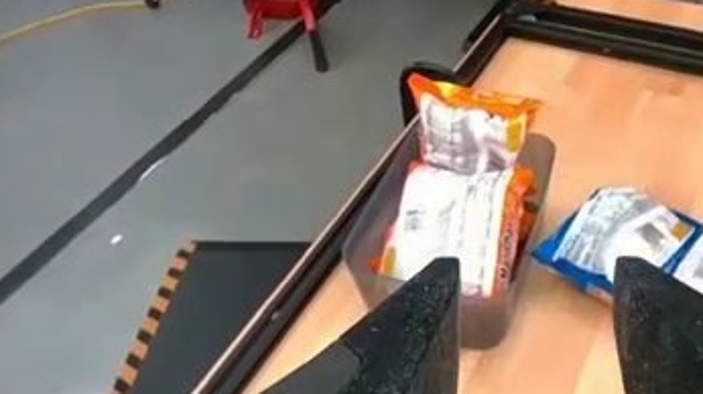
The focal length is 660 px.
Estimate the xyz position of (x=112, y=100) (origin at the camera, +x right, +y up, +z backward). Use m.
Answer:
(-0.797, 0.333, -2.412)

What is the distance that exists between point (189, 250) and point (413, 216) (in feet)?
4.596

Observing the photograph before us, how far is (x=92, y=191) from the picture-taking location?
6.807 feet

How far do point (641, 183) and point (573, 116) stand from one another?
0.129 meters

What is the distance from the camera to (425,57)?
2.397 m

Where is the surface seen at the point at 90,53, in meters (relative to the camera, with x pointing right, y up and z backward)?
(-0.959, 0.541, -2.652)

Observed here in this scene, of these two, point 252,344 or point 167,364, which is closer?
point 252,344

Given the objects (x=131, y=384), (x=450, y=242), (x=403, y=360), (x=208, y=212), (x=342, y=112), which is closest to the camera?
(x=403, y=360)

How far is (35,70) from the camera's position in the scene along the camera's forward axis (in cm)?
260.5

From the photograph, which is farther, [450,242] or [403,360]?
[450,242]

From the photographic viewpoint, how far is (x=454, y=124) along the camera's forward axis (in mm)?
568

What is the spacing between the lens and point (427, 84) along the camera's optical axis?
575mm

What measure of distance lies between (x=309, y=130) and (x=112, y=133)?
635mm

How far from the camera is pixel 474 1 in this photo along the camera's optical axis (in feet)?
8.700

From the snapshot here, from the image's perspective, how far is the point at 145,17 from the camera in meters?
2.814

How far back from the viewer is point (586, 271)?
1.728ft

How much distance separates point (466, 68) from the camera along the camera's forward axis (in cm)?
80.0

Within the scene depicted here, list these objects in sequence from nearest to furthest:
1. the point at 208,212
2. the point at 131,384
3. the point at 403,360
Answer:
the point at 403,360
the point at 131,384
the point at 208,212

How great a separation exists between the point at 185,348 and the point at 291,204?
504 mm

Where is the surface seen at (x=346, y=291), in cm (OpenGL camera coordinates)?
(-0.2, -8.4, -59.9)

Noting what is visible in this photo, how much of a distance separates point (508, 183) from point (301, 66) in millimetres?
1986

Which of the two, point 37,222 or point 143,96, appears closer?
point 37,222

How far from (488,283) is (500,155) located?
0.117 metres
